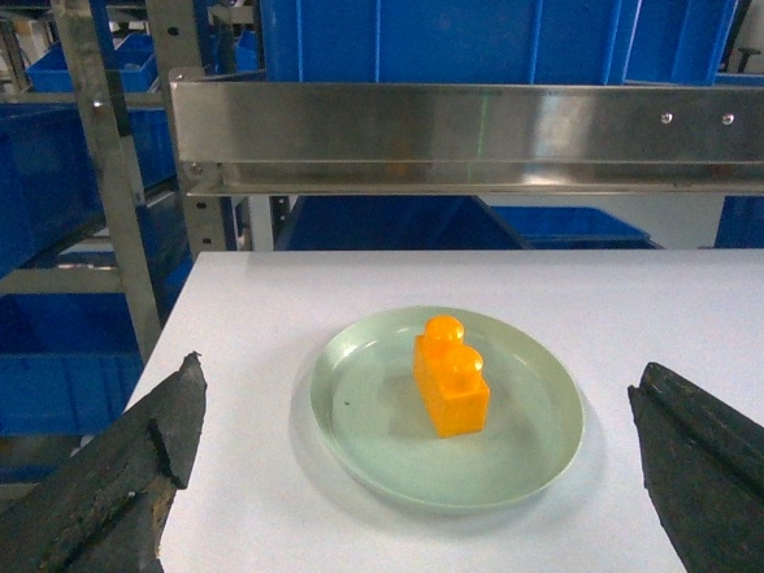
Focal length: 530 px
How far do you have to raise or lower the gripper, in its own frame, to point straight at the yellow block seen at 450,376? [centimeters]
Down: 14.9 cm.
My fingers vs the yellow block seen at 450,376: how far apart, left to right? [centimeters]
Right: 4.0 cm.
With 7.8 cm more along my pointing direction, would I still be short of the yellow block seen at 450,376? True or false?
True.
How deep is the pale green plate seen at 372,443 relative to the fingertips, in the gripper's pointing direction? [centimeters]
16.2 cm.
